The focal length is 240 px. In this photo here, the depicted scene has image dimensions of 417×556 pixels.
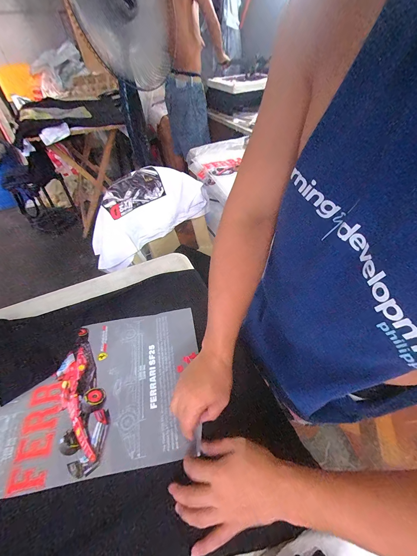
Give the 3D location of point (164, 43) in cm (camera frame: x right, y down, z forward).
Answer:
(-18.9, -101.6, 102.4)

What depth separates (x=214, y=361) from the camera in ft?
1.194

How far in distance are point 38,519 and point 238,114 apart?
2.230 meters

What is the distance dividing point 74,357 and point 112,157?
2226mm

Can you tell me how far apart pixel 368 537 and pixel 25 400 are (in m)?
0.538

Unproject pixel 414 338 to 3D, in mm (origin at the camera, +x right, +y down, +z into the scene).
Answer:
(143, 42, 164)

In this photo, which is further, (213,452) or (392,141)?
(213,452)

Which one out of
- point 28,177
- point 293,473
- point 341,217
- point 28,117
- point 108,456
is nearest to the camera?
point 341,217

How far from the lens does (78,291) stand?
611 mm

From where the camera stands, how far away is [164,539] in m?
0.317

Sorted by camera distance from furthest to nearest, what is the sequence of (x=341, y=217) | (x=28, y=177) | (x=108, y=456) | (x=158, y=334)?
(x=28, y=177), (x=158, y=334), (x=108, y=456), (x=341, y=217)

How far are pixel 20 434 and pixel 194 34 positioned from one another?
7.671 feet

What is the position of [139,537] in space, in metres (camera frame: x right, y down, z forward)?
(-0.093, 0.352, 0.320)

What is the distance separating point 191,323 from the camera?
544mm

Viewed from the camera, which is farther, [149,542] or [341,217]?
[149,542]

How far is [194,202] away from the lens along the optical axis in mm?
1079

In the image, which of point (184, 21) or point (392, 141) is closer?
point (392, 141)

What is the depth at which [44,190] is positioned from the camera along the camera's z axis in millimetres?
2263

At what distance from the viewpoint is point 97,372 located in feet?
1.556

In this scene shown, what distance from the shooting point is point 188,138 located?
2008 mm

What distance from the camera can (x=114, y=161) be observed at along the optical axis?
2268 millimetres

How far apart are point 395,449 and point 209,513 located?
1.141 meters

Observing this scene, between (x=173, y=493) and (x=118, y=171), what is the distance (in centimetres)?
268.5
